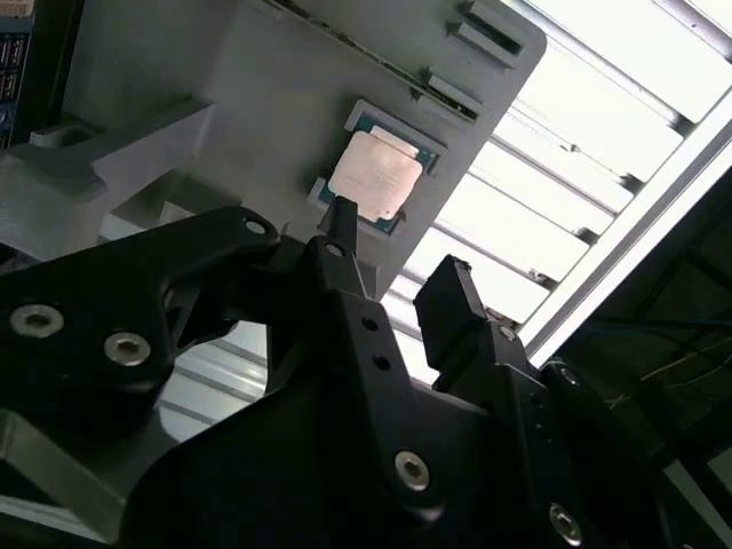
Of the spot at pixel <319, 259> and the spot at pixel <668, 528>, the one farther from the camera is the spot at pixel <319, 259>.
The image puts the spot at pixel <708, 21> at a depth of 23.4 centimeters.
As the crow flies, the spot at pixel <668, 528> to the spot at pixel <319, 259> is 8.4 centimeters.
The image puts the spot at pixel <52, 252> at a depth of 13.7 centimeters.
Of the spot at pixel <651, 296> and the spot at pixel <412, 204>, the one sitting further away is the spot at pixel <651, 296>.
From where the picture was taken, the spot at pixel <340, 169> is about 25.0 centimeters away.
